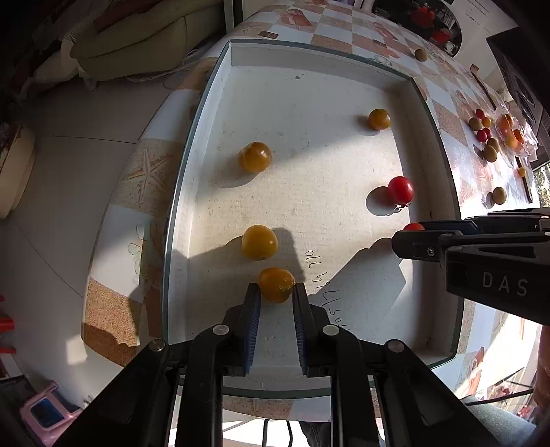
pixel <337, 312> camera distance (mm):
135
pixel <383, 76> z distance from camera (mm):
170
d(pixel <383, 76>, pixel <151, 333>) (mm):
335
